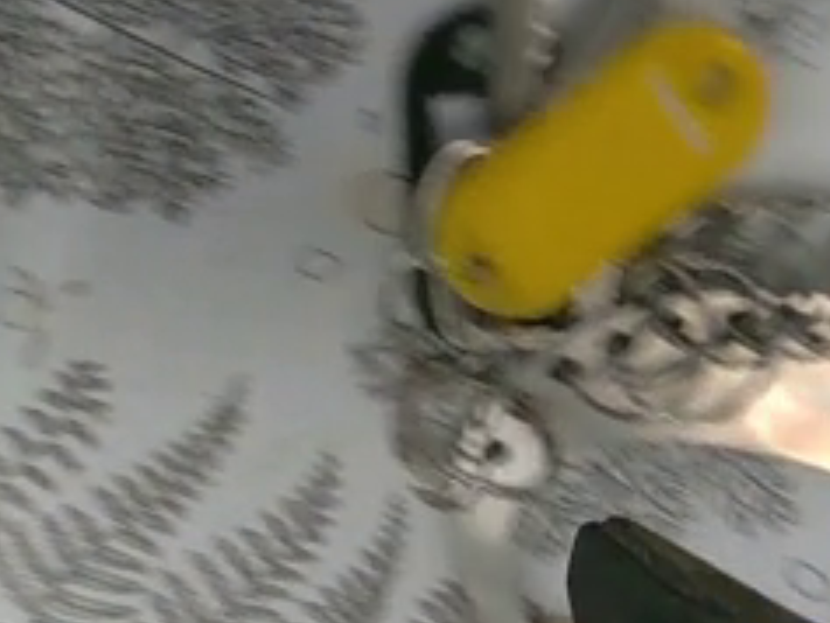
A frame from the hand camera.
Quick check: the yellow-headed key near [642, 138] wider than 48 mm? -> No
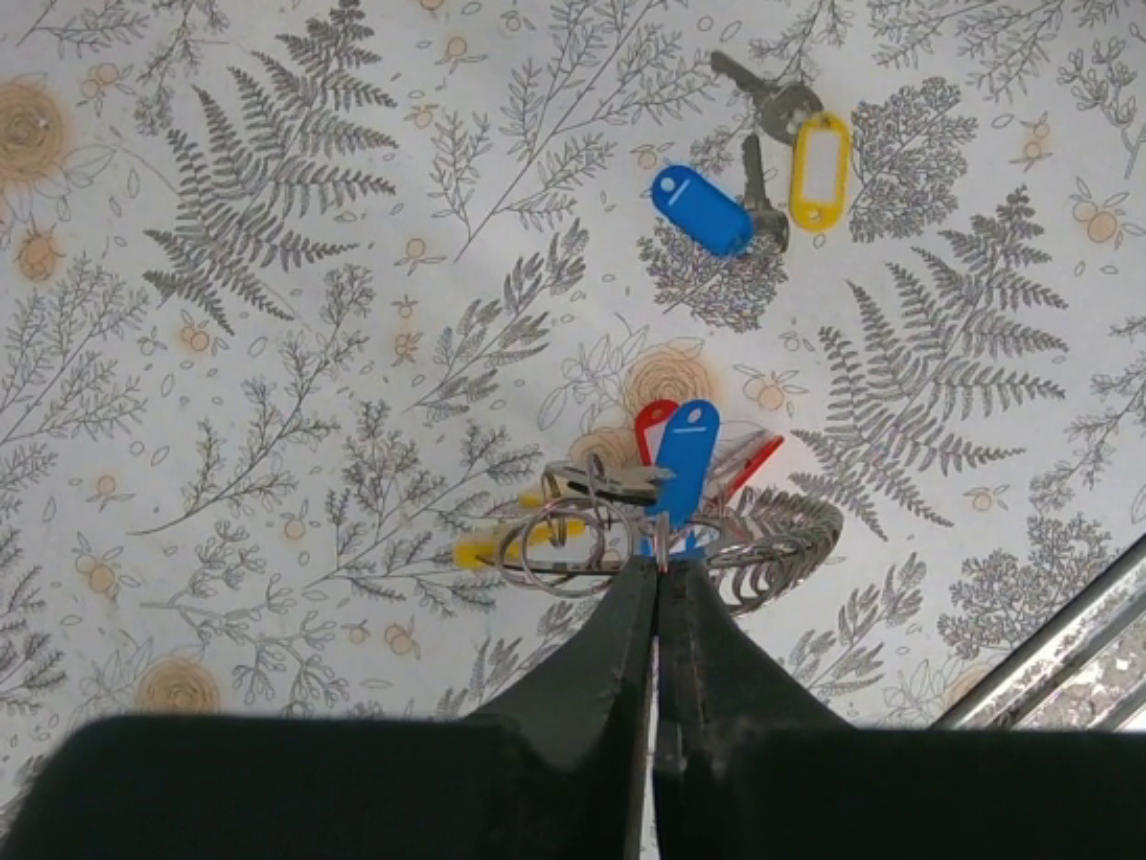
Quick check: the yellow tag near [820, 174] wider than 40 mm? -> No
